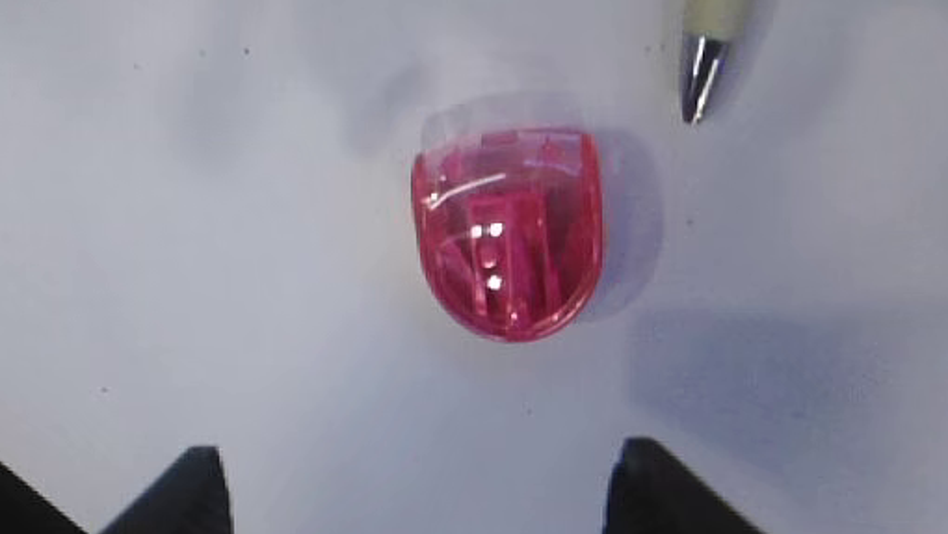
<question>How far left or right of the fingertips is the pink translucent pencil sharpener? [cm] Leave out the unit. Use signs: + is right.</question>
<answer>+1.9</answer>
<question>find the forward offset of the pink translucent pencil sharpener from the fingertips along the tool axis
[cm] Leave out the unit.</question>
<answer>6.5</answer>
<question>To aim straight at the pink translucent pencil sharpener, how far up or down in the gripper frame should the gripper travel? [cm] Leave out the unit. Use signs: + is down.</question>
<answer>-1.4</answer>
